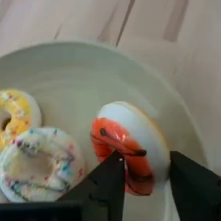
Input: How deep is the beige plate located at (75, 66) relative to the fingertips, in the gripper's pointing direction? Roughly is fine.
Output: around 0.07 metres
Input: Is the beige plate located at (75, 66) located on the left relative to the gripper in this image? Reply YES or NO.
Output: YES
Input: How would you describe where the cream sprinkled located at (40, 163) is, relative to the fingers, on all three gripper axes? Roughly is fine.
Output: left by 0.06 metres; down by 0.01 metres; forward by 0.01 metres
